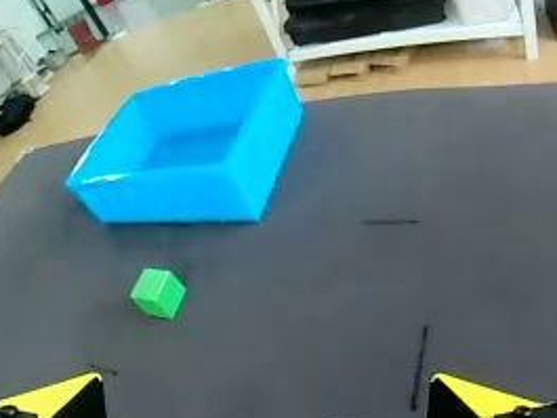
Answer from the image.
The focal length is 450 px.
<question>quick q: the point at (476, 217) under 20 centimetres from the cam? (yes/no)</question>
<answer>No.</answer>
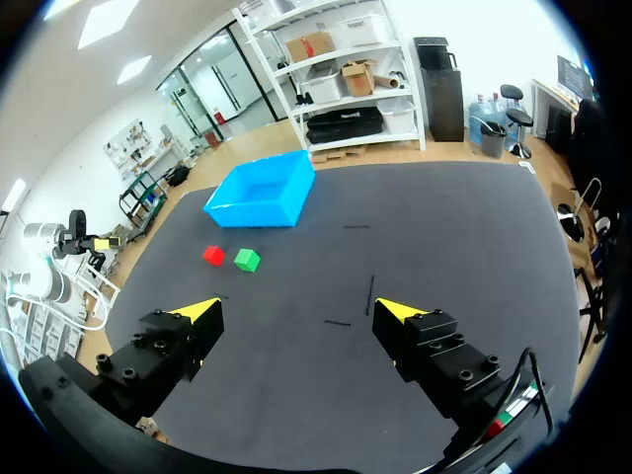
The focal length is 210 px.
<question>quick q: the point at (405, 222) under 77 centimetres from the cam? (yes/no)</question>
<answer>Yes.</answer>
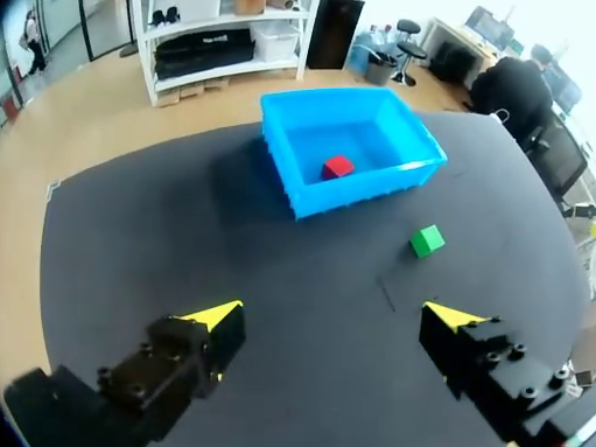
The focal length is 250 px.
<question>quick q: the point at (243, 42) under 200 centimetres from the cam? (yes/no)</question>
<answer>Yes.</answer>
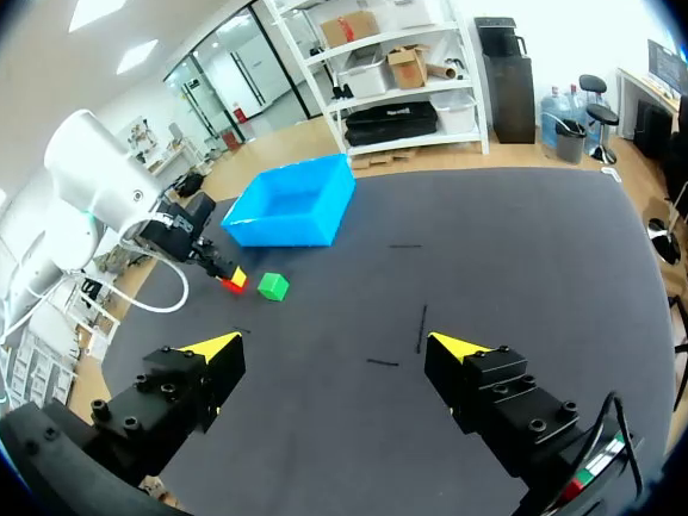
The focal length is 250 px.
<question>quick q: the point at (181, 129) under 200 centimetres from the cam? (yes/no)</question>
<answer>No.</answer>
